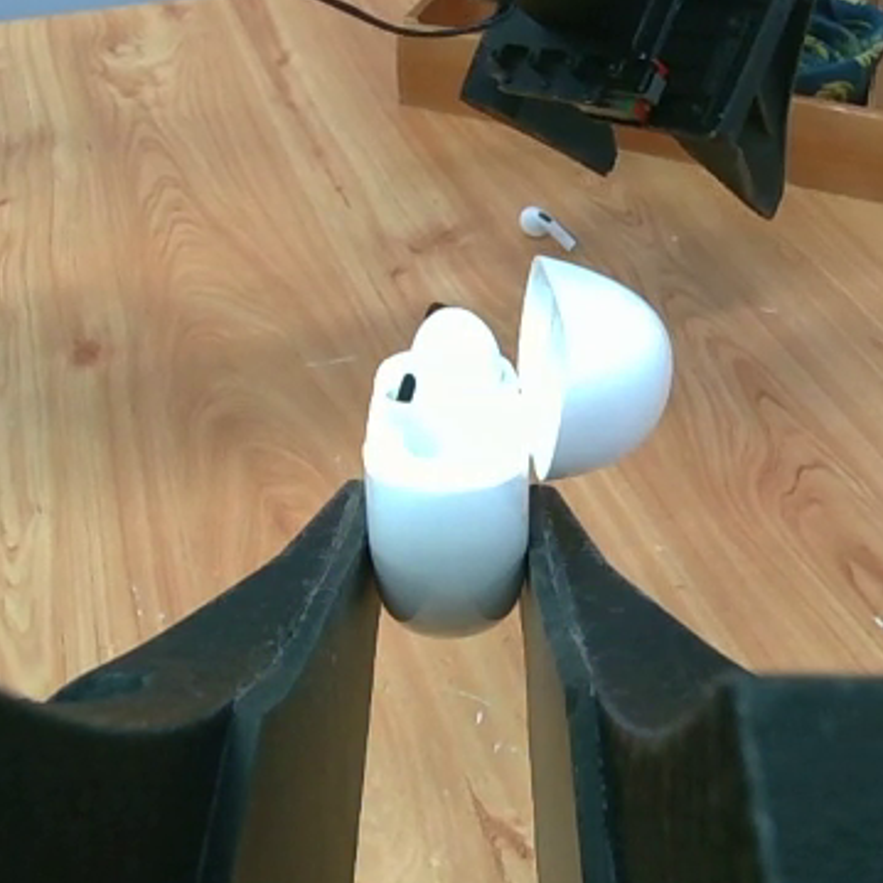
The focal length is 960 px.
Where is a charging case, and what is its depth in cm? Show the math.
Location: (466, 426)
Edges: (376, 574), (609, 281)
Size in pixels = √((609 − 376)² + (574 − 281)²) = 374 px
True size ≈ 4.6 cm
Depth = focal length × true size / size in pixels = 960 × 4.6 / 374 = 11.8 cm
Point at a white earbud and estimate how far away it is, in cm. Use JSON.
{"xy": [537, 222], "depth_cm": 46.7}
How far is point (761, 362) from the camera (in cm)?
41.6
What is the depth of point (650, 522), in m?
0.353
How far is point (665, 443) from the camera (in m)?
0.380
